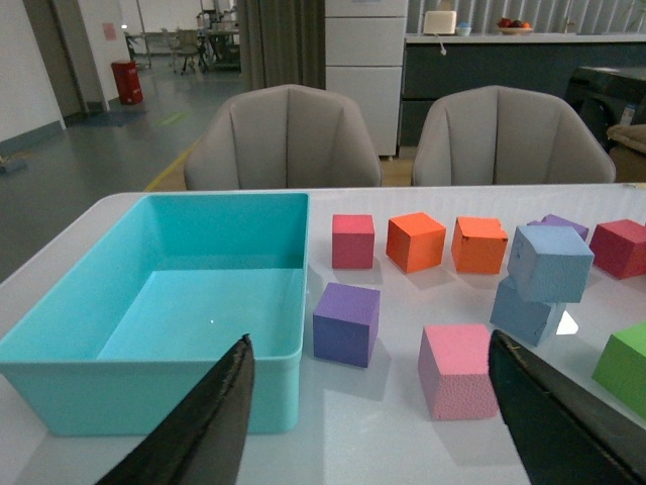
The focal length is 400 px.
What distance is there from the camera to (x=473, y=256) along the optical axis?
0.555m

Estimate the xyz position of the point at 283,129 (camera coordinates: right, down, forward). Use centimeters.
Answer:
(-10.3, -30.6, 104.0)

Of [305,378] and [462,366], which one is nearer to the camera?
[462,366]

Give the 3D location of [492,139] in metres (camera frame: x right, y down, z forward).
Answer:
(0.425, -0.272, 1.007)

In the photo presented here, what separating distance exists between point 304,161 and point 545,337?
0.729 m

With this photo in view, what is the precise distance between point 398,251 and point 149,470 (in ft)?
1.763

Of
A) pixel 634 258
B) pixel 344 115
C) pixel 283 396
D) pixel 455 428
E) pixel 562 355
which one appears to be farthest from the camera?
pixel 344 115

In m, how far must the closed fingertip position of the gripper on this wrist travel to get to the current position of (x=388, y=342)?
0.372

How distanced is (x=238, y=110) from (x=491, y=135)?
0.641 meters

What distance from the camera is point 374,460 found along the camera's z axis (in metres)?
0.336

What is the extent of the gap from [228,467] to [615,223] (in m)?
0.663

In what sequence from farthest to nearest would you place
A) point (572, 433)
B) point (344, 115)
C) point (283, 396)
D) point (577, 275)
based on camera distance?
1. point (344, 115)
2. point (577, 275)
3. point (283, 396)
4. point (572, 433)

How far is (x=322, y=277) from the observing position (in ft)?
1.887

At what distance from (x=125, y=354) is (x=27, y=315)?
0.404 ft

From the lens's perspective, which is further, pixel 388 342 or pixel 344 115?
pixel 344 115

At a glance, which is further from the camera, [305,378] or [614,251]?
[614,251]

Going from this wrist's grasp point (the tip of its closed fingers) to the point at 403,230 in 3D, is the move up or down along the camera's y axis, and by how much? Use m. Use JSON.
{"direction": "up", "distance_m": 0.046}

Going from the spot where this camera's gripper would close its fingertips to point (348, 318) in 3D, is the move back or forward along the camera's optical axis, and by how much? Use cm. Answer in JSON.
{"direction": "forward", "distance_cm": 29.4}

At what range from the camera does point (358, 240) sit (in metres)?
0.562

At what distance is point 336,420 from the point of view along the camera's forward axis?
369 mm

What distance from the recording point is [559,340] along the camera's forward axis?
1.497 feet

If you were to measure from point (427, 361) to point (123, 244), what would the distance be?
1.279ft

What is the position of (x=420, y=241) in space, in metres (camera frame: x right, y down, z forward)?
(0.134, -0.009, 0.553)

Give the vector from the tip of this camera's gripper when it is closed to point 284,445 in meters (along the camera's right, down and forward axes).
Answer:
(-0.043, 0.150, 0.248)

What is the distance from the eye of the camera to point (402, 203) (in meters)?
0.797

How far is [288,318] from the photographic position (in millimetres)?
491

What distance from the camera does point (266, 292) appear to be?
54.0cm
